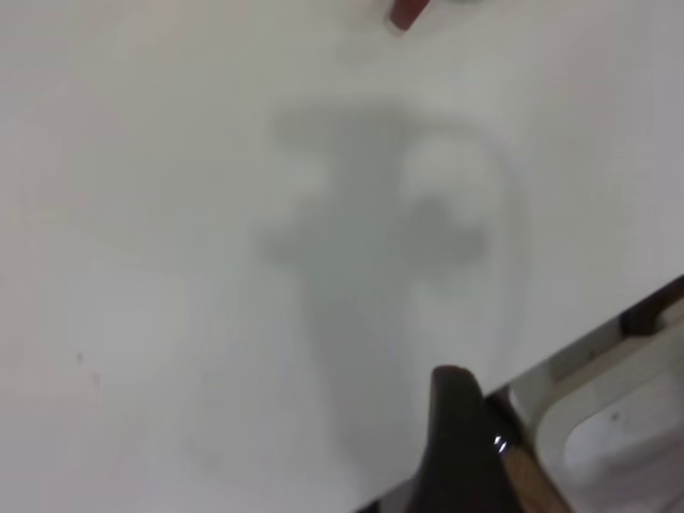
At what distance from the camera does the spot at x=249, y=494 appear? 21.0 inches
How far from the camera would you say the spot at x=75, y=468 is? 21.1 inches
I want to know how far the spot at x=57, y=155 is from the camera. 19.3 inches
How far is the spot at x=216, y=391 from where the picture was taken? 20.4 inches
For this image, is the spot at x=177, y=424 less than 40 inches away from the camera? Yes
